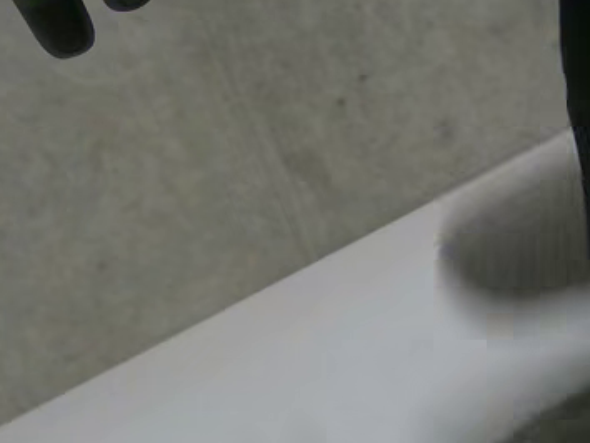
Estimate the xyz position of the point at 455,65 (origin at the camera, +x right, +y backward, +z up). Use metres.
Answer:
(0.194, -0.778, 0.188)

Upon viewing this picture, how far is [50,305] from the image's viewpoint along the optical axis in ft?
2.165

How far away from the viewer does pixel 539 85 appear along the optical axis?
0.816 metres

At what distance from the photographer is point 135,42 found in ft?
2.181

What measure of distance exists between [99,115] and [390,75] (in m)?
0.326

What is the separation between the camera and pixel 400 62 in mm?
755

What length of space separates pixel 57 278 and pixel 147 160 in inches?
5.79

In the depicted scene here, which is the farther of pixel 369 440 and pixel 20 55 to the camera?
pixel 20 55

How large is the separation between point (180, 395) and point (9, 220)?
0.824 feet

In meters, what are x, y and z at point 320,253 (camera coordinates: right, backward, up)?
(0.030, -0.743, -0.037)

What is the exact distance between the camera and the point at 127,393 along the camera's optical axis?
0.599 metres

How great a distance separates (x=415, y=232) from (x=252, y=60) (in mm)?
254

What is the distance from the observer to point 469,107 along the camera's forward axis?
788mm

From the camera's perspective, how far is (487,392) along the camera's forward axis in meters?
0.373

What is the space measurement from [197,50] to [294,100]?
116mm

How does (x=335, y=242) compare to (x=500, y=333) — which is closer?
(x=500, y=333)

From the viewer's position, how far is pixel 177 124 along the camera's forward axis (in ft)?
2.244

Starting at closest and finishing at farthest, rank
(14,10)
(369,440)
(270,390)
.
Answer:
(369,440)
(270,390)
(14,10)

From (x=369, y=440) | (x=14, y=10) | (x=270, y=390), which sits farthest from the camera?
(x=14, y=10)

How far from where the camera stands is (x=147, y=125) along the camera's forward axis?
675 mm

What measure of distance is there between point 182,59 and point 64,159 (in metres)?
0.156

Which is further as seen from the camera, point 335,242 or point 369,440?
point 335,242

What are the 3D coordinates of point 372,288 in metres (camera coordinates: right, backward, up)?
(0.071, -0.594, -0.061)
